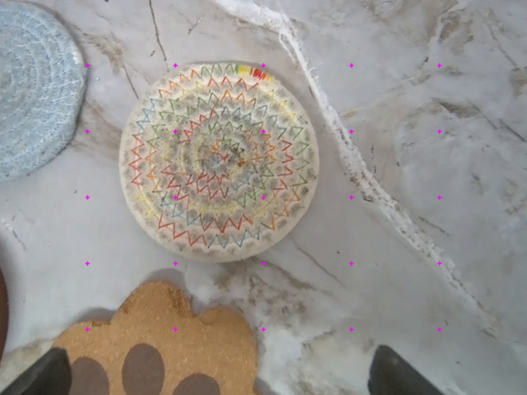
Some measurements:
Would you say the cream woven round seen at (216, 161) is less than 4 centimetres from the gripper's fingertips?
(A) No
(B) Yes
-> (A) No
